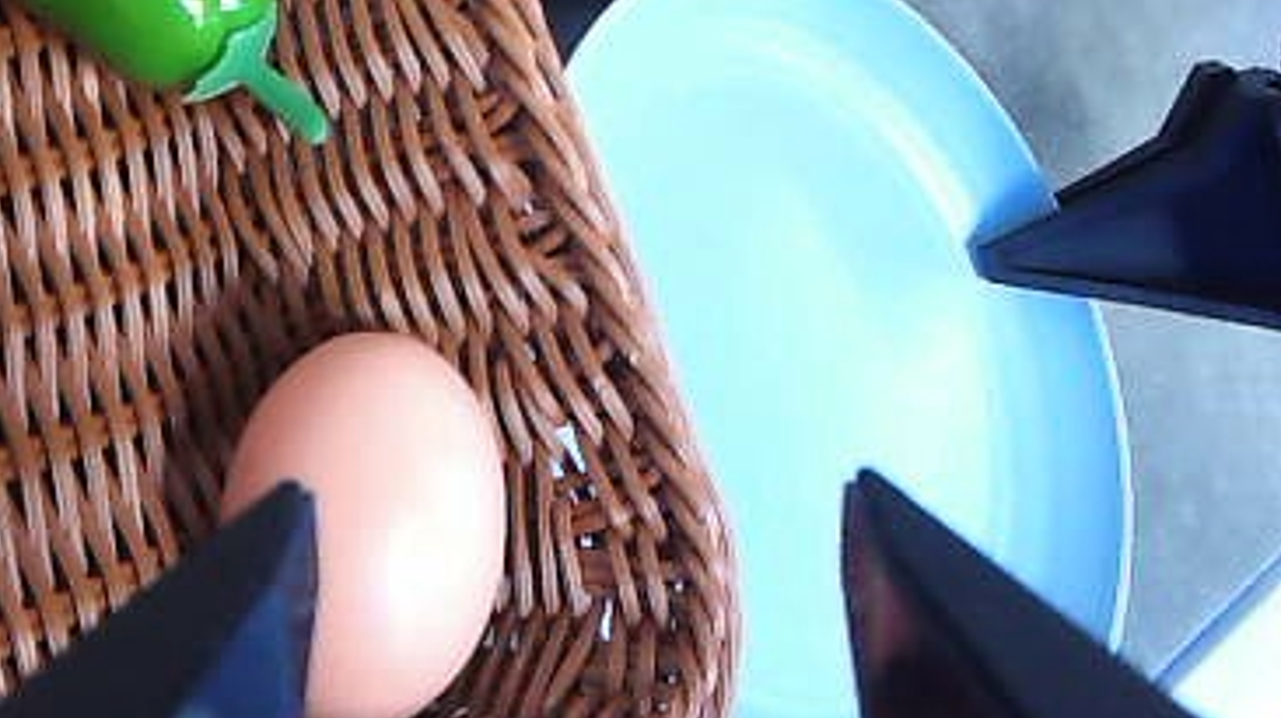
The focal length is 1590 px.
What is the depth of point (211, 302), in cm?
27.1
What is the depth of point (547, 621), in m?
0.260
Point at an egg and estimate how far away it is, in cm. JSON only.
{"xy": [372, 418], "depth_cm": 24.1}
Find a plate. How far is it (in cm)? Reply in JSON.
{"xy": [810, 162], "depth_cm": 40.2}
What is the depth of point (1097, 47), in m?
0.523
